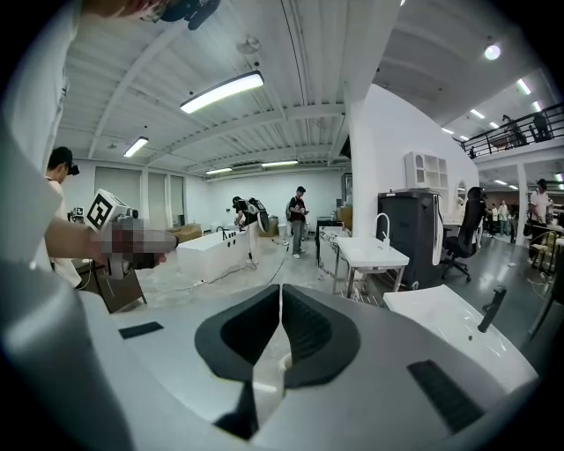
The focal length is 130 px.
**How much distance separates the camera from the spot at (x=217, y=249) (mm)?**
About 2080mm.

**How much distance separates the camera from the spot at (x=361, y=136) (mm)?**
About 1326mm.

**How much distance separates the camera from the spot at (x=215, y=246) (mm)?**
About 2037mm.

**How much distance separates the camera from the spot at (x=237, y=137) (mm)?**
About 2765mm.

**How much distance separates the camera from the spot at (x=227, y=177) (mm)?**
About 4846mm.

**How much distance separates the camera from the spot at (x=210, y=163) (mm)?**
About 3953mm.

